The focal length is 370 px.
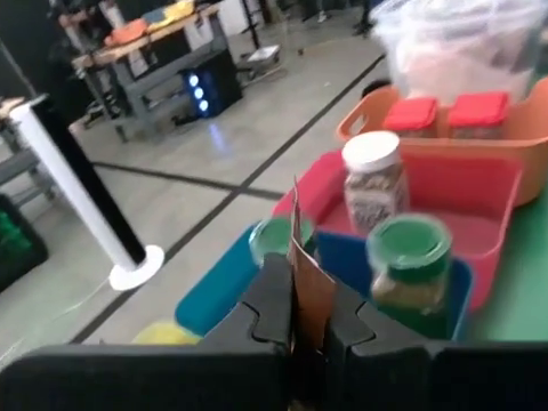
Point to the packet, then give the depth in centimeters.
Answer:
(311, 299), 7.9 centimeters

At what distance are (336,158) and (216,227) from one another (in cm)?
166.8

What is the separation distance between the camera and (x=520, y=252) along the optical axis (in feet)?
1.047

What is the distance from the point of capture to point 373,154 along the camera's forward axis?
30.3 cm

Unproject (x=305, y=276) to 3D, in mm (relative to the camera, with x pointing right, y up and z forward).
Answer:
(7, -16, 84)

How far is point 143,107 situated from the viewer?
3.372 metres

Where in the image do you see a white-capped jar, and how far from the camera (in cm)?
[373,180], 31.2 cm

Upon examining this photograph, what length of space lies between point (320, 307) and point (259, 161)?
2.512 metres

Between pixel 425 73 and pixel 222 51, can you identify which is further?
pixel 222 51

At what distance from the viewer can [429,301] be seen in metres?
0.211

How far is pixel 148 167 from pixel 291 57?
253.3cm

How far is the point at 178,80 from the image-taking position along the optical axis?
3.730 meters

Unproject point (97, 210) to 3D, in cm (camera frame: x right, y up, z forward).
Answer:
(-79.9, -2.3, 162.6)

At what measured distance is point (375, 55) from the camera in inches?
150.73

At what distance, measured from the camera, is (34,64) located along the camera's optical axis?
388.5cm

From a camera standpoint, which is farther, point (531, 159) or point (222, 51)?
point (222, 51)

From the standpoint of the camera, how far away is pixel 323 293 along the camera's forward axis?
0.077 meters

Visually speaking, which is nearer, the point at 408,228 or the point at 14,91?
the point at 408,228

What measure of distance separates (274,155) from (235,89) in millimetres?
1502
